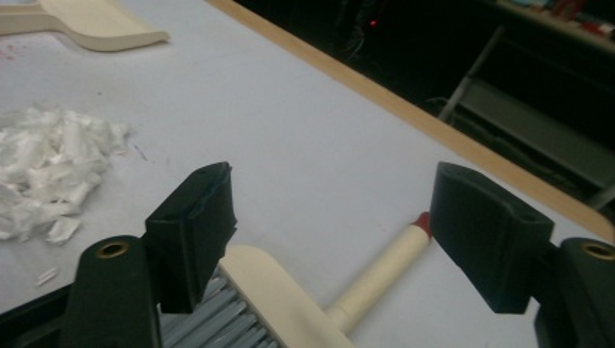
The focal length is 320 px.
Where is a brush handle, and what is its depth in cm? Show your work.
Position in the image: (357, 300)
Edge pixels: (374, 263), (394, 282)
Apparent size = √((394 − 374)² + (282 − 263)²) = 28 px
Actual size ≈ 2.0 cm
Distance from the camera = focal length × actual size / apparent size = 320 × 2.0 / 28 = 22.9 cm
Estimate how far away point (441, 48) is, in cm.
155.7
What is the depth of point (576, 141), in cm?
132.9
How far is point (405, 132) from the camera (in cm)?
40.3
